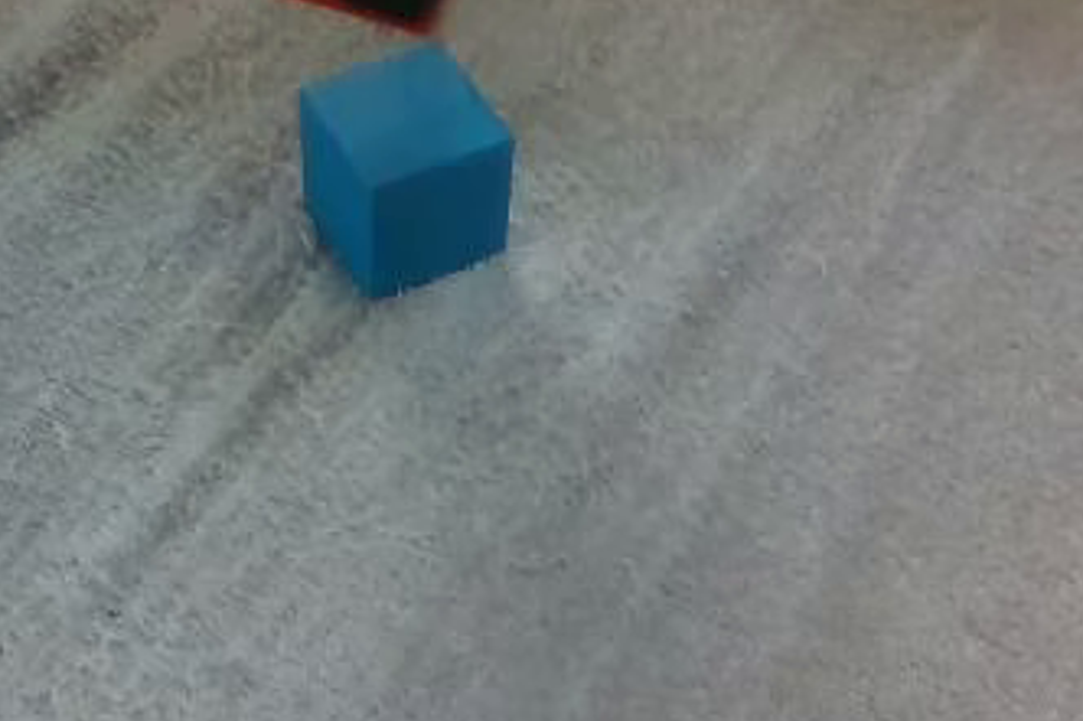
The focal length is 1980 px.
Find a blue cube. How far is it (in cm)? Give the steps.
Location: (406, 168)
Endpoints: (366, 63), (446, 273)
Size in the image = sqrt((446 - 366)^2 + (273 - 63)^2) = 225 px
Real size ≈ 5.1 cm
Depth = focal length * real size / size in the image = 1980 * 5.1 / 225 = 44.9 cm
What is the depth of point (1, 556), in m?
0.401
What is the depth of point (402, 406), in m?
0.433
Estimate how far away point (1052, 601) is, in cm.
41.2
